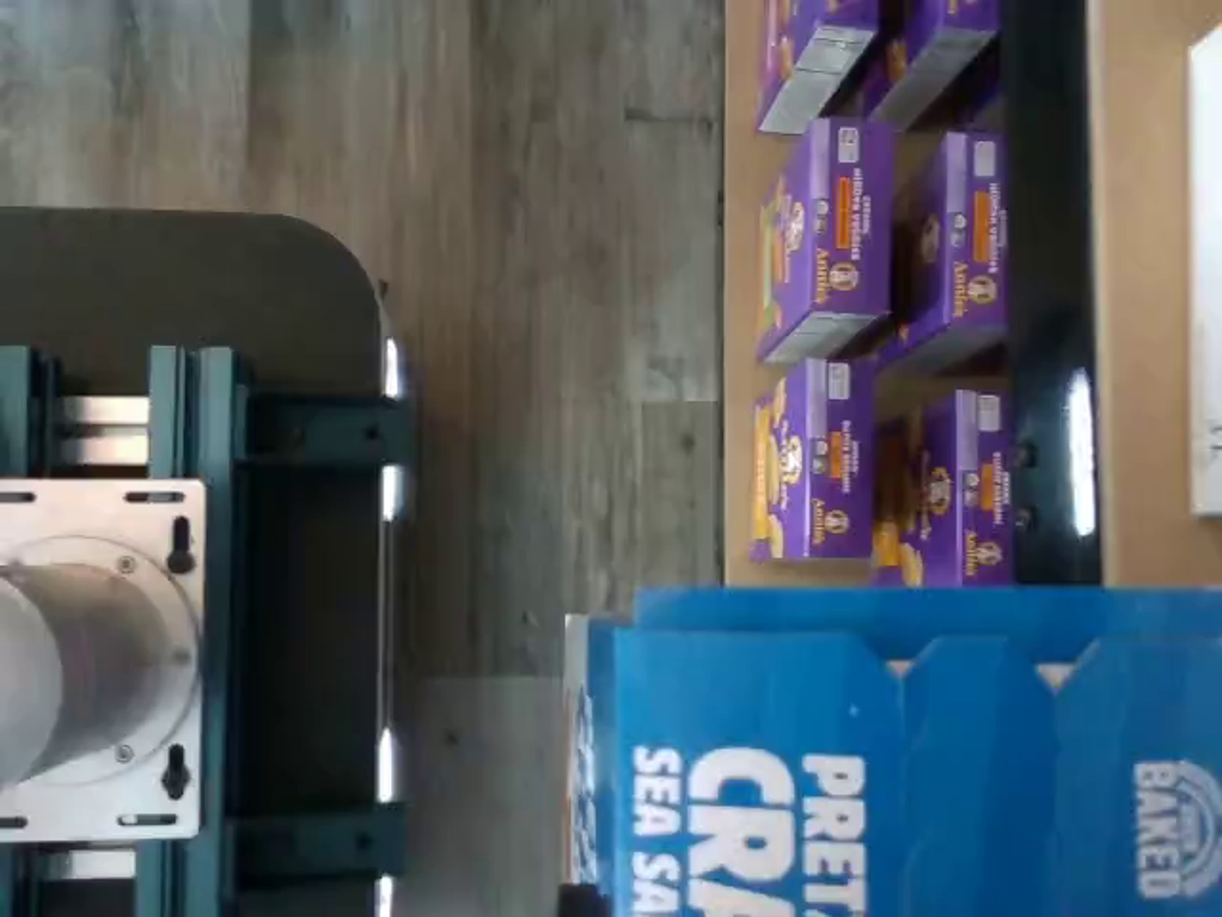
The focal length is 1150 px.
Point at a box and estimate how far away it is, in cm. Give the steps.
Pixel: (816, 447)
Opposite edges: (811, 559), (818, 359)
Size in pixels = sqrt((818 - 811)^2 + (559 - 359)^2) = 200 px
Real size: about 13.8 cm
Depth = focal length * real size / size in pixels = 1150 * 13.8 / 200 = 79.3 cm
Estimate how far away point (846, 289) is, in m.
0.802
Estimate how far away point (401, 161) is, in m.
1.054
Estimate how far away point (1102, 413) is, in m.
0.335
